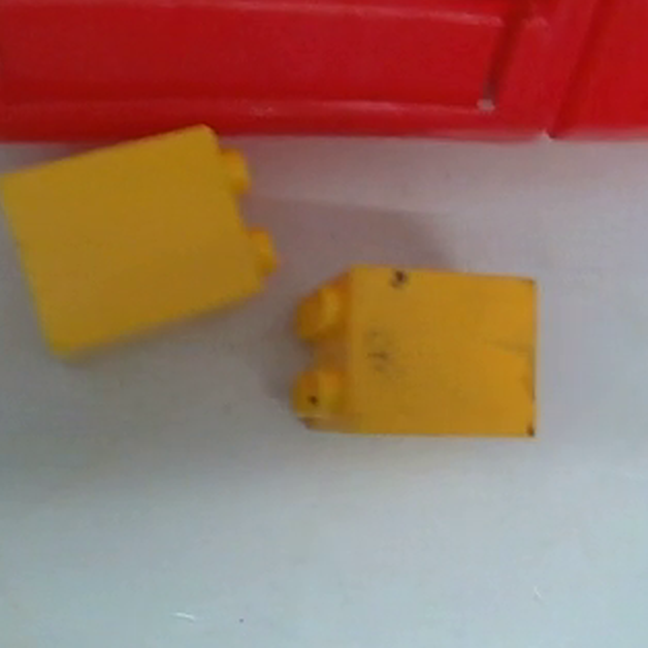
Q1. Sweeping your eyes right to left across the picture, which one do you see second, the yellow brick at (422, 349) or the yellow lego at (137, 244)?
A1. the yellow lego

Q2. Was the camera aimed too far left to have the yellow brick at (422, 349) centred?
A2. yes

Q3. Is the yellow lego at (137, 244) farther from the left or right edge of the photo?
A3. right

